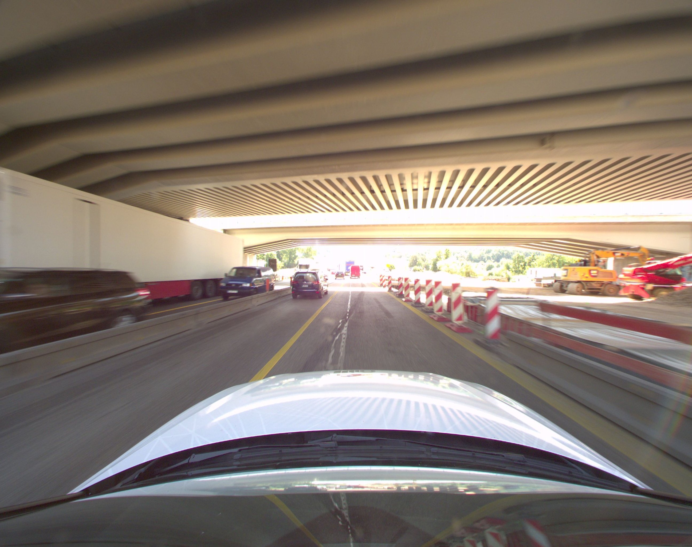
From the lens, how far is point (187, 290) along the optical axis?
13178 mm

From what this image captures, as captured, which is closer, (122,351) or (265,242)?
(122,351)

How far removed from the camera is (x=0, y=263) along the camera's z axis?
20.1 feet

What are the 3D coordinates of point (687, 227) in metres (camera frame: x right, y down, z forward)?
(30.49, -3.99, 23.43)

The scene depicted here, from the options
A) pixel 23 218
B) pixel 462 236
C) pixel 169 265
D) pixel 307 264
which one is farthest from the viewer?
pixel 307 264

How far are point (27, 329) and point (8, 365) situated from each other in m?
1.15

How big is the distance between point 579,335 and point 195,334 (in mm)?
8502

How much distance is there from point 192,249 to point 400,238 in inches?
926

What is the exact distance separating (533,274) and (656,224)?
189 ft

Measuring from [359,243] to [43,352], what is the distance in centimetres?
3562

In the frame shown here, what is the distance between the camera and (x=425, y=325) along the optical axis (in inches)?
294

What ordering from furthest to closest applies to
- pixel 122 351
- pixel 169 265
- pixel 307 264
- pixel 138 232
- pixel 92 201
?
pixel 307 264 → pixel 169 265 → pixel 138 232 → pixel 92 201 → pixel 122 351

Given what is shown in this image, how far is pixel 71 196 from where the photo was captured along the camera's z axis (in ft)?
25.2

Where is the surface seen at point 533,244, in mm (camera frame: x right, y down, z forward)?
(23340, -3497, 33058)

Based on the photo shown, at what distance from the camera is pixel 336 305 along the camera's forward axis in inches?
484

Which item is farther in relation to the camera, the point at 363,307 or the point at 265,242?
the point at 265,242

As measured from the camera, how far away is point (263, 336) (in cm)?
624

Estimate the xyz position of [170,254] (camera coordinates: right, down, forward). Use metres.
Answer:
(-8.25, -0.79, 11.83)

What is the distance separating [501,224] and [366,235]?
1423 cm

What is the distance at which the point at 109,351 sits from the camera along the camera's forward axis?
4.67m

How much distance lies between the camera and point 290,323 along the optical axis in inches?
307

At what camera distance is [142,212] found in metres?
10.2

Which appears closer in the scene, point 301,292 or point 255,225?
point 301,292
